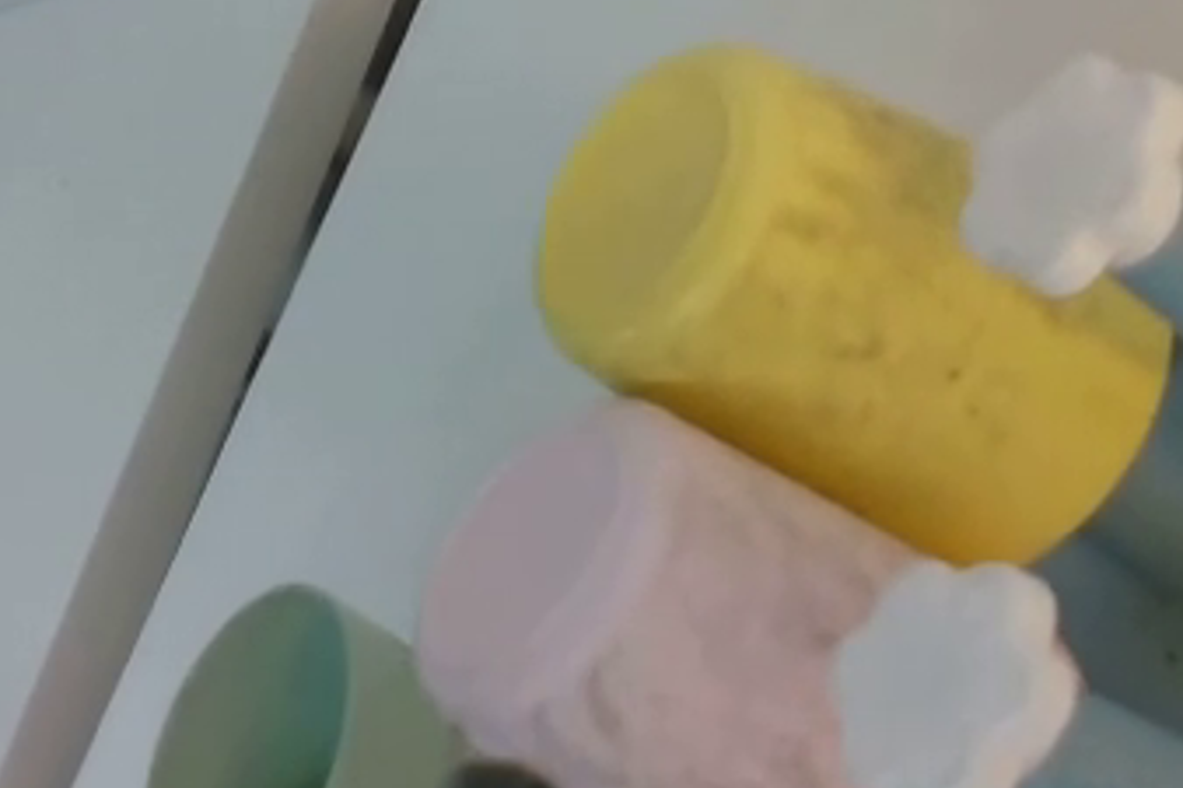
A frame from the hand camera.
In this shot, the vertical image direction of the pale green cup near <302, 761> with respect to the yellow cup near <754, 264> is down.
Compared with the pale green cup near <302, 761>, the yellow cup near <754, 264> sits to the right in the photo.
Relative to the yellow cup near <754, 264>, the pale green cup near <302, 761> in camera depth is farther.
